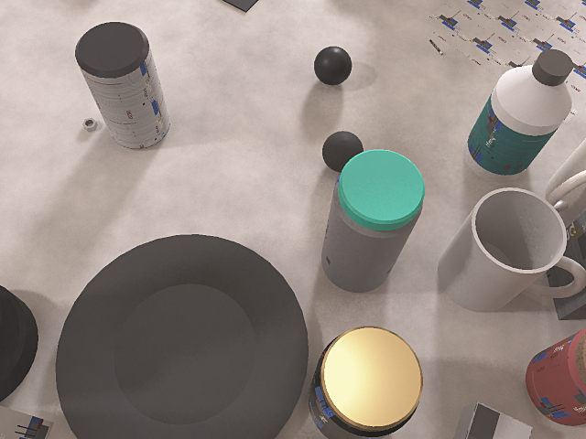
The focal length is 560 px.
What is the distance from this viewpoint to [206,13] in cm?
68.7

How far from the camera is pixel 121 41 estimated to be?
19.83 inches

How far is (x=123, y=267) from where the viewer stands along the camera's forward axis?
1.719ft

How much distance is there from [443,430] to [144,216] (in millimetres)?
345

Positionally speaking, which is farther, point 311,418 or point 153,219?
point 153,219

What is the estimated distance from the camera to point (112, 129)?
57.1 cm

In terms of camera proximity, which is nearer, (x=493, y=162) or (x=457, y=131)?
(x=493, y=162)

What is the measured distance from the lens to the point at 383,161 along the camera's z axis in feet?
1.376

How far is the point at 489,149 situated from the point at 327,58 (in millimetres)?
197

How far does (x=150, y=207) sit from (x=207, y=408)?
0.209 metres

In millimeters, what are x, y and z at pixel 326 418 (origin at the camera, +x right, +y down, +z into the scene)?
(24, 143, 402)

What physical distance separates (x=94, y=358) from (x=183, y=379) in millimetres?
80

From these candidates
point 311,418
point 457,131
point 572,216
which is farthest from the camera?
point 457,131

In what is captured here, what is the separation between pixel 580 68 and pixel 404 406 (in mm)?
501

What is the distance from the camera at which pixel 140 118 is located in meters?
0.550

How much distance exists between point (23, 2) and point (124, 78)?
11.78 inches

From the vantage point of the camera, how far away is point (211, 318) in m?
0.514

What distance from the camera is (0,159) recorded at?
587 millimetres

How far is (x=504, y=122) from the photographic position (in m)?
0.516

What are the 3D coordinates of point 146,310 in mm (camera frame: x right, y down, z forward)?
(-135, 84, 516)

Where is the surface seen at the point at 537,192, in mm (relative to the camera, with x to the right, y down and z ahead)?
(257, -28, 588)

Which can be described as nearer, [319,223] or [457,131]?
[319,223]

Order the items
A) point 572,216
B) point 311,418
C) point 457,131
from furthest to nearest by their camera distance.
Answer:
point 457,131, point 572,216, point 311,418
